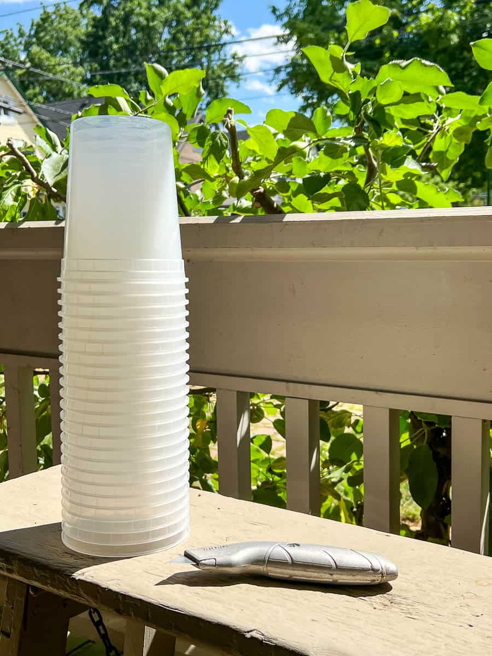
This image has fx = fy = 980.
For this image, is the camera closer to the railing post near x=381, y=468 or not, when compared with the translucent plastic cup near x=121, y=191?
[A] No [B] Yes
A
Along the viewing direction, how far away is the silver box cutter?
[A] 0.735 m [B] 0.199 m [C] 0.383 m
A
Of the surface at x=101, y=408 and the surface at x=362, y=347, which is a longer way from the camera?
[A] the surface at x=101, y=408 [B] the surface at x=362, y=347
B
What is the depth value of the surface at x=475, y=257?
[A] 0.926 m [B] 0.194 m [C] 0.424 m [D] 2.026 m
A
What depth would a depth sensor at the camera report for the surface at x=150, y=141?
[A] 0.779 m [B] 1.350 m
A
